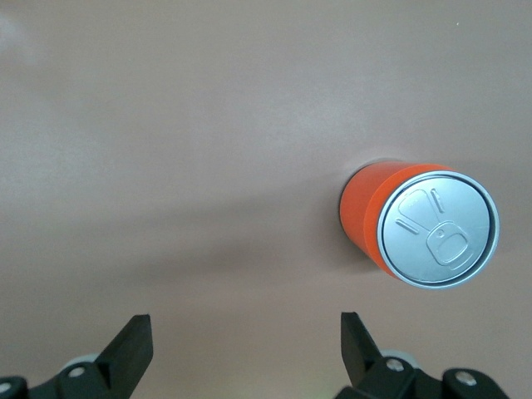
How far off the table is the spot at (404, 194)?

199 mm

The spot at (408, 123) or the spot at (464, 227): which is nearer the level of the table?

the spot at (408, 123)

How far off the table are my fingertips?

474 mm

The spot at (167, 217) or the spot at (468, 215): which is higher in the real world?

the spot at (468, 215)

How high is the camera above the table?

627 mm

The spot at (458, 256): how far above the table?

200 mm

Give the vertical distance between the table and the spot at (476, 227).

200 mm

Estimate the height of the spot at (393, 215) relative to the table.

200 mm

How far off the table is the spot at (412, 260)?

201 mm

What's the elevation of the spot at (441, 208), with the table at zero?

201 mm

